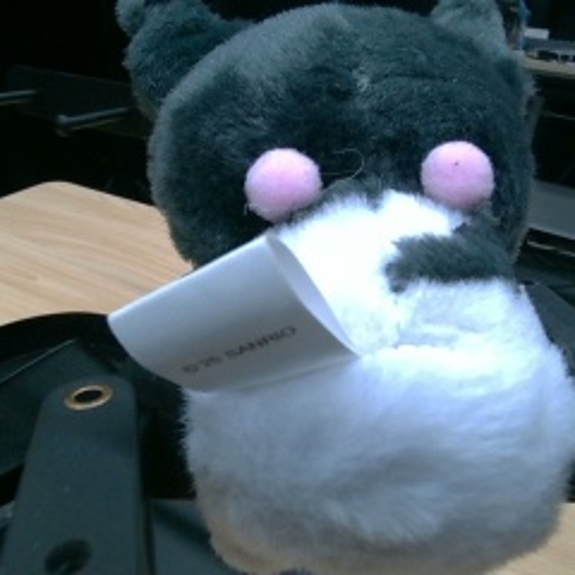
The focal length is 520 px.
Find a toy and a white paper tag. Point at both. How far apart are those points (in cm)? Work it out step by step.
Toy: pixel (367, 298), depth ~ 6.3 cm
White paper tag: pixel (224, 322), depth ~ 6.1 cm
Offset across the image ~ 1.7 cm
Depth offset = 6.3 - 6.1 = 0.2 cm
Straight-line distance = sqrt(offset across the image**2 + depth offset**2) = sqrt(1.7**2 + 0.2**2) = 1.7 cm
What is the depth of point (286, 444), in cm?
6.3
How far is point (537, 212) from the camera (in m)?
1.58
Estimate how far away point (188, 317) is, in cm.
6.2
